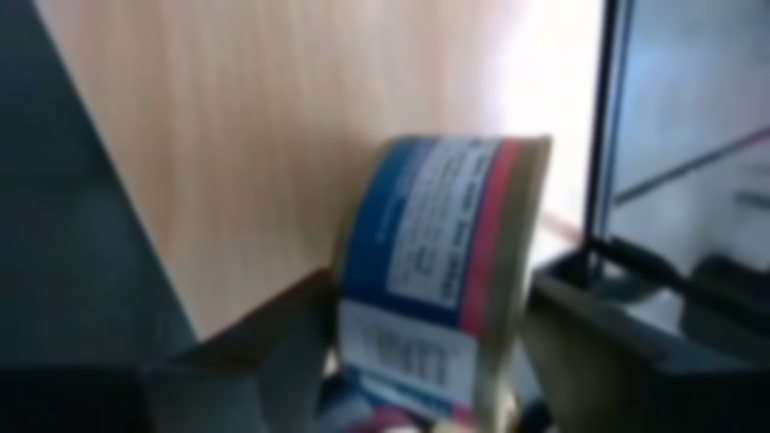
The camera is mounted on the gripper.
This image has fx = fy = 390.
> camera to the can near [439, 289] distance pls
Roughly 8.1 cm
